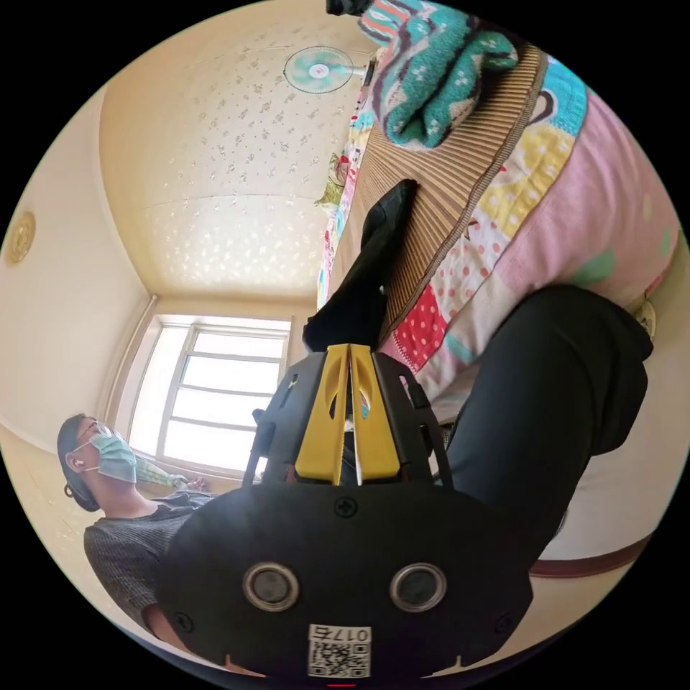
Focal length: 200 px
### From this vantage point, how far off is point <308, 176>?
approx. 1.43 metres

### Between point <198, 499> and point <440, 394>, which is nearer the lens?
point <440, 394>

### Between point <231, 254> and point <272, 310>, what's the distance?
approx. 0.98 metres

### Of point <231, 254> and point <272, 310>, which has the smaller depth?
point <231, 254>

### Estimate the camera's range to point <223, 269>.
approx. 2.29 metres

### Please tell me the depth of point <189, 370> as seen from the camera.
approx. 2.37 metres

